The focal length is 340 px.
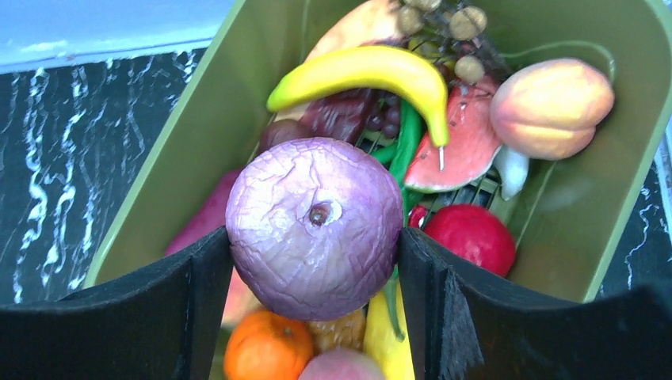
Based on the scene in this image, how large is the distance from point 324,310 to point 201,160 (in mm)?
188

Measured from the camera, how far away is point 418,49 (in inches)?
11.30

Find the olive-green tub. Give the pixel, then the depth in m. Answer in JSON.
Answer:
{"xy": [159, 182], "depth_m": 0.239}

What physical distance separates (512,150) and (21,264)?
562mm

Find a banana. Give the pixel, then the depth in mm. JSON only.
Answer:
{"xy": [364, 70], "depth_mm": 274}

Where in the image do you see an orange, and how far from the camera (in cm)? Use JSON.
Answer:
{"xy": [266, 348], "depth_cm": 25.8}

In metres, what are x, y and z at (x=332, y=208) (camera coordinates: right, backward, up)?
(-0.001, -0.124, -0.005)

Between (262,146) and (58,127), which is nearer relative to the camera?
(262,146)

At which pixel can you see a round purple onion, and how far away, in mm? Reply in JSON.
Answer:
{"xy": [314, 226], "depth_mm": 123}

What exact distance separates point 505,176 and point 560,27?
12.1 cm

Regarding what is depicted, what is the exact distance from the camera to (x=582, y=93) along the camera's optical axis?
22.0cm

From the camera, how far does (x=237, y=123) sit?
291mm

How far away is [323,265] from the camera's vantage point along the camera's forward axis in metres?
0.12

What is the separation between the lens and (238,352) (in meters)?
0.26

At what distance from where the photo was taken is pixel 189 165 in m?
0.26

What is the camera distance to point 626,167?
0.20 meters

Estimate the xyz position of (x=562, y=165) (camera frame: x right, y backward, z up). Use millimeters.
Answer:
(182, -274, 22)

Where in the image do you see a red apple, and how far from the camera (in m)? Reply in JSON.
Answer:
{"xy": [471, 237], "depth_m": 0.261}

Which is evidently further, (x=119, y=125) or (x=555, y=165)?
(x=119, y=125)

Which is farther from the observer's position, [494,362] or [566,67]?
[566,67]

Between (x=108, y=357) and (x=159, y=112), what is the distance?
1.406ft

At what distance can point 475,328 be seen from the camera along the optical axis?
2.79 inches
